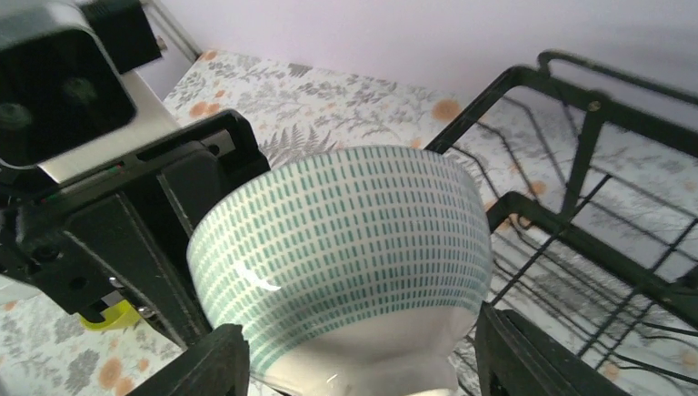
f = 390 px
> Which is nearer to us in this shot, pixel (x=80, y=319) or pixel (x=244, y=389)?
Pixel (x=244, y=389)
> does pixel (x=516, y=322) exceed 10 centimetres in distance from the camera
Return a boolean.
False
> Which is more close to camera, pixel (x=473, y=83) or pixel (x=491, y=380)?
Pixel (x=491, y=380)
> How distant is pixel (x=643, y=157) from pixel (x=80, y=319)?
82.1 centimetres
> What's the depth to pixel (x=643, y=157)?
42.9 centimetres
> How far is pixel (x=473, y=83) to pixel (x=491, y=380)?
50.5 centimetres
